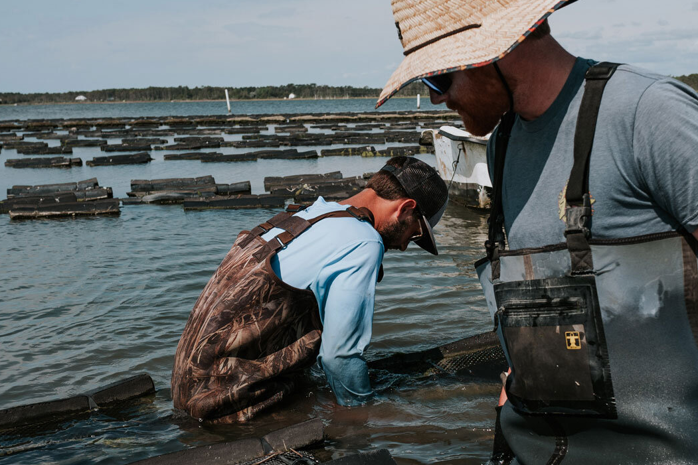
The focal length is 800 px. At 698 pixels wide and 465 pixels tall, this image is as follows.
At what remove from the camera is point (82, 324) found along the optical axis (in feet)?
26.6

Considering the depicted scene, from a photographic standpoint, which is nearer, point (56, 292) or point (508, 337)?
point (508, 337)

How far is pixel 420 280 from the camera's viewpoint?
9270mm

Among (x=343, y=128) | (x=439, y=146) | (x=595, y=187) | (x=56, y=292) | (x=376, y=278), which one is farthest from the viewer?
(x=343, y=128)

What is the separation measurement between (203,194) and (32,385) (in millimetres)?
12371

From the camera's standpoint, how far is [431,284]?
29.5ft

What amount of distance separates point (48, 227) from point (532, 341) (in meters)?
14.6

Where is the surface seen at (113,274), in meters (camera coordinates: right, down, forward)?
(-2.99, 0.57, 10.69)

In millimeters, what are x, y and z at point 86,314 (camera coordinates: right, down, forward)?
(-2666, 860, 8520)

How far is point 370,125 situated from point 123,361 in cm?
4493

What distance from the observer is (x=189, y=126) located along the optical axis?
54372mm

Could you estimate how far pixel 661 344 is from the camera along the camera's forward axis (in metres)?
2.01

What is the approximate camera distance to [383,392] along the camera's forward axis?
518 cm

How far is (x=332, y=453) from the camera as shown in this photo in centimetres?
447

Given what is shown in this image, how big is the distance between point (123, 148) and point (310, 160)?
9.70 metres

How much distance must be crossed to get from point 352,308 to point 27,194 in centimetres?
1635

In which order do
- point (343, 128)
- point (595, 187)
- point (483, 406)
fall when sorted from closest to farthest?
point (595, 187) < point (483, 406) < point (343, 128)

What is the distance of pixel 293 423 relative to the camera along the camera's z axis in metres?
4.66

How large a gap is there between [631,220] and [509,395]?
0.70 metres

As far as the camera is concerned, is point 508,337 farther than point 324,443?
No

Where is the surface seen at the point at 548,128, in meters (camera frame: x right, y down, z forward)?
(0.55, -0.29, 2.18)

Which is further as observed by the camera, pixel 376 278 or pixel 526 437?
pixel 376 278

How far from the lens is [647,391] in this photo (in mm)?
2031
